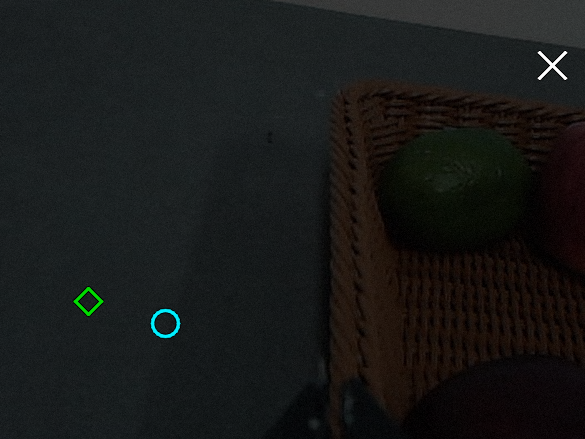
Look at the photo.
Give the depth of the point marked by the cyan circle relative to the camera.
316 mm.
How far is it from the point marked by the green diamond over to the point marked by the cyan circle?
34 mm.
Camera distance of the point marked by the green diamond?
322 mm.
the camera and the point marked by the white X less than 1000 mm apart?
Yep.
